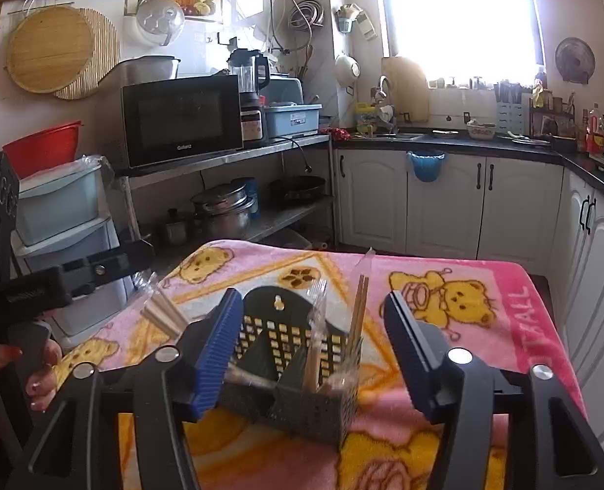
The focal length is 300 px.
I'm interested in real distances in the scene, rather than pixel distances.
**Question:** Checking: how far is point (x=426, y=253) from point (x=376, y=141)? A rough figure will do.
**Answer:** Somewhere around 0.67 metres.

**Question:** Which is closer to where the photo was taken from, point (x=232, y=117) or point (x=65, y=201)?
**Answer:** Point (x=65, y=201) is nearer.

**Question:** Tell me how far into the scene point (x=426, y=253) sits, measured from the camera. A rough figure will do.
**Answer:** Roughly 1.57 metres.

**Question:** Depth of point (x=376, y=141) minus depth of point (x=109, y=66)? A rough figure will do.
**Answer:** Roughly 0.62 metres farther from the camera.

**Question:** What's the as-the-crow-flies distance from point (x=232, y=117) to point (x=65, y=201)? A rough figure will do.
**Answer:** ~0.59 metres

**Question:** Which of point (x=325, y=47) or point (x=545, y=203) is the shorter distance from the camera?
**Answer:** The closer one is point (x=545, y=203).

